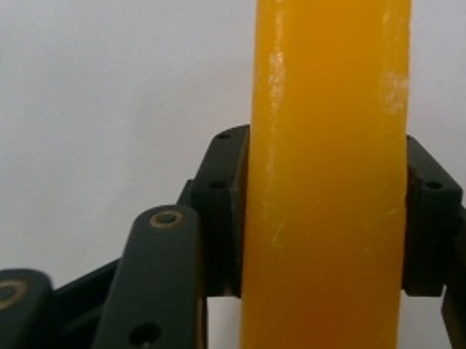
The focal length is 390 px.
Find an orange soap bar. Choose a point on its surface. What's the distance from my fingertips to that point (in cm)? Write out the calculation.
Where the fingertips would meet: at (301, 152), depth: about 10.8 cm
Orange soap bar: at (324, 223), depth: about 7.5 cm
Ahead = object depth - fingertip depth = 7.5 - 10.8 = -3.3 cm
Right of the fingertips: about 0.3 cm
Down from the fingertips: about 1.5 cm
Straight-line distance = sqrt(ahead^2 + right^2 + down^2) = sqrt((-3.3)^2 + 0.3^2 + 1.5^2) = 3.6 cm
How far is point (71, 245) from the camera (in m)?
0.136
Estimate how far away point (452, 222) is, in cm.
8.0
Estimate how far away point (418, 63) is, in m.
0.139
